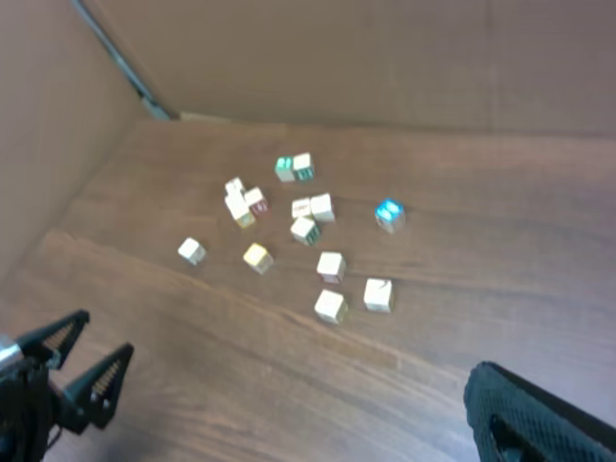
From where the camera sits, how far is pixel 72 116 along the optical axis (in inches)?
37.78

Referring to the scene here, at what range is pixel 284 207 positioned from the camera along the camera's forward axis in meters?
0.72

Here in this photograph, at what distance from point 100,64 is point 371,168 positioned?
76.5 centimetres

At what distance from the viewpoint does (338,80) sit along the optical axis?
0.72 meters

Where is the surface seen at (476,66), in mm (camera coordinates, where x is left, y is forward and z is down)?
(-229, 589, -225)

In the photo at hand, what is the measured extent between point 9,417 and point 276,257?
589 millimetres

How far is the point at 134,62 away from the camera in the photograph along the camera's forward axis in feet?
3.27

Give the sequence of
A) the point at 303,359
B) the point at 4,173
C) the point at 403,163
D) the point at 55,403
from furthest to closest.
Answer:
the point at 4,173 → the point at 403,163 → the point at 303,359 → the point at 55,403

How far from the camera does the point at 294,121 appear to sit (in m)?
0.88

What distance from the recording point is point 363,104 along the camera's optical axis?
0.75 metres

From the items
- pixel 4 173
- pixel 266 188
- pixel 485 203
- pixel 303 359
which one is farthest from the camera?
pixel 4 173

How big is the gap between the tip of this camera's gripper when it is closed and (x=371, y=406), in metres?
0.44

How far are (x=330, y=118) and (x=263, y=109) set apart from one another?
16.5 cm

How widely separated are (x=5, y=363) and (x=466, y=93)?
0.67 m

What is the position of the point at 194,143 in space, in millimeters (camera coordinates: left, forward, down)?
(263, 938, -203)

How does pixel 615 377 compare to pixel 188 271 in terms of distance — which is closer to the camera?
pixel 615 377

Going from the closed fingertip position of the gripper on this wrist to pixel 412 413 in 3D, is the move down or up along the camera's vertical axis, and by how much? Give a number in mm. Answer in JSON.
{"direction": "down", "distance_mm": 168}

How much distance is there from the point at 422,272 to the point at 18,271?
0.87 metres

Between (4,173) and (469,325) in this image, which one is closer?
(469,325)

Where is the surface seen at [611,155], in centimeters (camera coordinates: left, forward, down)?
(-39.4, 57.9, -9.8)

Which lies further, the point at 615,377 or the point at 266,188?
the point at 266,188

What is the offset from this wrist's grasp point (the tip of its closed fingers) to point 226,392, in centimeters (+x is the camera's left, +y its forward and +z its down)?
(10.1, 46.1, 18.3)

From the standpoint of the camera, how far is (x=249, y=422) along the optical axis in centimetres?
52.1

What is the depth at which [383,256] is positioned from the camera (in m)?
0.60

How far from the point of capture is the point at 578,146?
1.978 ft

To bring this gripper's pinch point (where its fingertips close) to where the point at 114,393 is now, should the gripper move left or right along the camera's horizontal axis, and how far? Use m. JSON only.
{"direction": "left", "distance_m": 0.200}

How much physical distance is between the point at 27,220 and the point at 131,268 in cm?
35.9
